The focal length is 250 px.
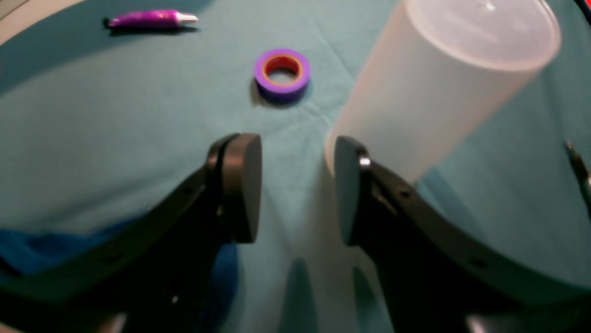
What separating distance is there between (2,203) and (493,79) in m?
0.31

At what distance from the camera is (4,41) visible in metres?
0.24

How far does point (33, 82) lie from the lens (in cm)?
22.4

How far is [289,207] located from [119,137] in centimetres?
15.1

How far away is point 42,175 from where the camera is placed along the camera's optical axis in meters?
0.19

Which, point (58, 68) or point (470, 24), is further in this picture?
point (58, 68)

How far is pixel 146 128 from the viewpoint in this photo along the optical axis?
0.692 feet

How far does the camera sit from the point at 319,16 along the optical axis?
0.888ft

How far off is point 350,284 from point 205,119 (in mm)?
172

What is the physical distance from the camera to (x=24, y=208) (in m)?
0.18

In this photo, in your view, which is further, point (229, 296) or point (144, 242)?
point (229, 296)

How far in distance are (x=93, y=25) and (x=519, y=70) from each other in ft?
1.13

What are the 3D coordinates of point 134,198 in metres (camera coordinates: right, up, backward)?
(-0.121, -0.023, -0.189)

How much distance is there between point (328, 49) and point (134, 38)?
19.2 cm

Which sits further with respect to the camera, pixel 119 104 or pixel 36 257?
pixel 119 104

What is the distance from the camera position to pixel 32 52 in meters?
0.23

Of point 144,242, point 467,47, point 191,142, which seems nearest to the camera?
point 144,242

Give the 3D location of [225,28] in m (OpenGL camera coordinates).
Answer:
(-0.073, 0.141, -0.258)

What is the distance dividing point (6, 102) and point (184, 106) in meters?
0.15

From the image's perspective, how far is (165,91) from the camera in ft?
0.74

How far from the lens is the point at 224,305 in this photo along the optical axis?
16.3 cm

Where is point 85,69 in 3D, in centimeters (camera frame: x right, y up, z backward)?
(-19.4, 9.0, -23.1)

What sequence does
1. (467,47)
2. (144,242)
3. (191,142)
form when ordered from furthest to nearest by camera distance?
(191,142) → (467,47) → (144,242)
